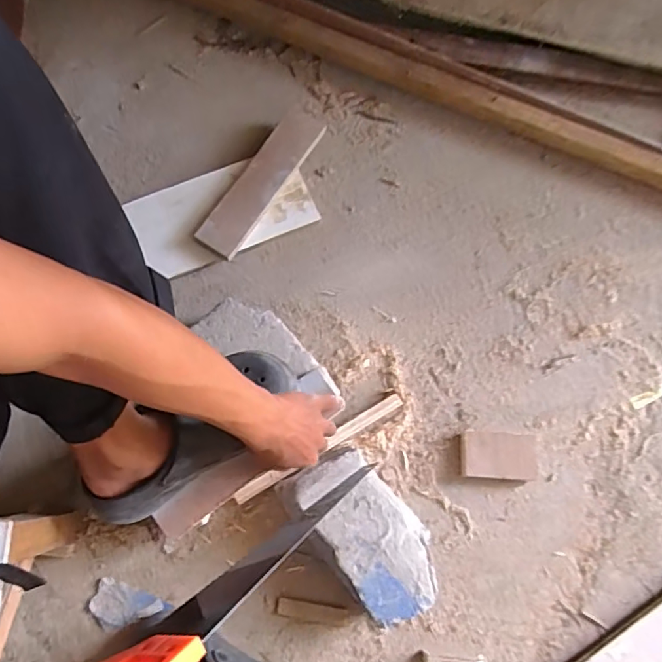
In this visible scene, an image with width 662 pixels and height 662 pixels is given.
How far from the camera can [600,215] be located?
87.3cm

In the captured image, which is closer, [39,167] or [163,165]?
[39,167]

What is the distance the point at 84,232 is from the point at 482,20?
2.645 feet

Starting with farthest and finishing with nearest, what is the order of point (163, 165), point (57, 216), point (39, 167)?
1. point (163, 165)
2. point (57, 216)
3. point (39, 167)

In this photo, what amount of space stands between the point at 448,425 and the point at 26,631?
63.1 cm

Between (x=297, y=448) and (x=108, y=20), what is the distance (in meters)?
0.813

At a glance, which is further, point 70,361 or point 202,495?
point 202,495

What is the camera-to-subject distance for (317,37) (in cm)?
86.4

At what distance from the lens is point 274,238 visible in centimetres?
78.5

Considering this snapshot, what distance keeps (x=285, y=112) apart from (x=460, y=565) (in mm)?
712

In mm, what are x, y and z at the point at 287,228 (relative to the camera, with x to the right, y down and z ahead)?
(-71, -154, 791)

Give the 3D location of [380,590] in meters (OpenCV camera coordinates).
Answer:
(0.056, 0.311, 0.615)

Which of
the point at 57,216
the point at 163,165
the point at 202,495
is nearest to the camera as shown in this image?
the point at 57,216

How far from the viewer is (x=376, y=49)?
2.866 feet

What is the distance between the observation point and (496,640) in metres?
0.691

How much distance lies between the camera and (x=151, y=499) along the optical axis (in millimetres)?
550

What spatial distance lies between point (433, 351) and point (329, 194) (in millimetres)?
290

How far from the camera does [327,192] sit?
2.719 feet

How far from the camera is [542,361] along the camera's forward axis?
31.49 inches

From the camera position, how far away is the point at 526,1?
2.956 feet

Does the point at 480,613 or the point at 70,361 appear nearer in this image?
the point at 70,361

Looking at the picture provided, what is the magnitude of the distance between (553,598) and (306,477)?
37.4 centimetres

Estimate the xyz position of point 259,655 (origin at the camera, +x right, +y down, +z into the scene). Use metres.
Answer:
(-0.094, 0.420, 0.641)
